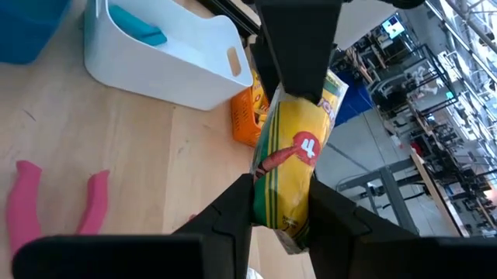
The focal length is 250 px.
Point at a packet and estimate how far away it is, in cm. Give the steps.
Pixel: (297, 127)
Edge pixels: (255, 148), (315, 163)
Size in pixels = sqrt((315 - 255)^2 + (163 - 148)^2) = 62 px
Physical size: about 2.4 cm
Distance from the camera = focal length * physical size / size in pixels = 250 * 2.4 / 62 = 9.7 cm
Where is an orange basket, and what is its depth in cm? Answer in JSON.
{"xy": [245, 128], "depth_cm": 38.0}
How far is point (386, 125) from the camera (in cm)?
486.1
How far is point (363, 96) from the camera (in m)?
3.054
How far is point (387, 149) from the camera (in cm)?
481.4
